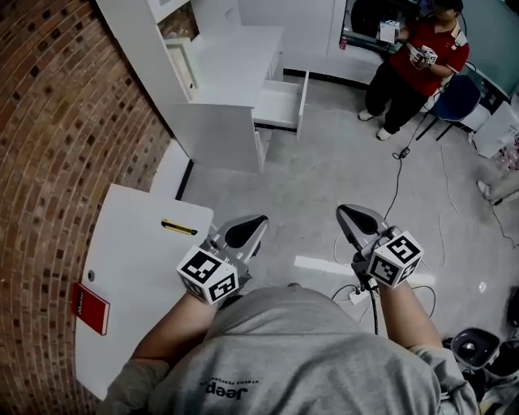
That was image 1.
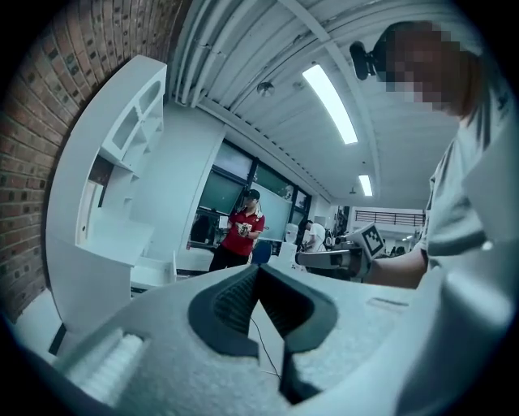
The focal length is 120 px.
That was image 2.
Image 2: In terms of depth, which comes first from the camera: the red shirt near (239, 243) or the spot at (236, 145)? red shirt near (239, 243)
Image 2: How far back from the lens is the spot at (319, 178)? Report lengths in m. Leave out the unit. 3.41
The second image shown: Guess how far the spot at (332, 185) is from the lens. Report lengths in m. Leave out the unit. 3.56
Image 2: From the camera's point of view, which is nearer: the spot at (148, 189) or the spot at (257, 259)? spot at (148, 189)
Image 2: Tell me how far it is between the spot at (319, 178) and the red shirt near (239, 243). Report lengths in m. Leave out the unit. 3.14
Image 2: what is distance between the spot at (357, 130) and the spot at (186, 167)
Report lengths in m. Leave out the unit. 2.75
